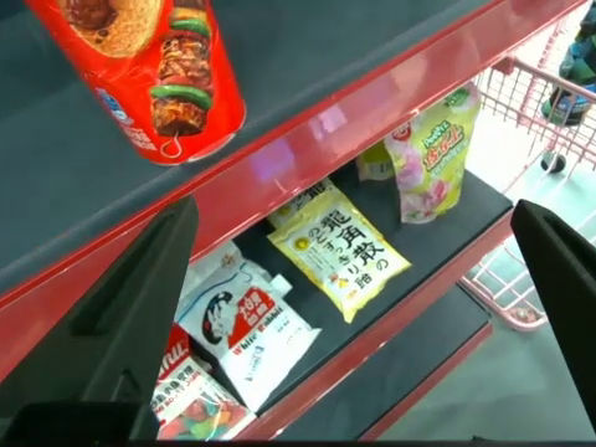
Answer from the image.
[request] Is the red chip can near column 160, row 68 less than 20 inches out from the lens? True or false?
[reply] true
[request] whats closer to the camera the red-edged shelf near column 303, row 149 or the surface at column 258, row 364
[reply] the red-edged shelf near column 303, row 149
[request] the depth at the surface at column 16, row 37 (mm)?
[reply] 359 millimetres
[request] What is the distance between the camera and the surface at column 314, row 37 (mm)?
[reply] 264 millimetres
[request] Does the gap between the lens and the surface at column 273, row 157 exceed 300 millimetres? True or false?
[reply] false
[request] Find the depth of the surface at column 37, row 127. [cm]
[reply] 27.4 centimetres
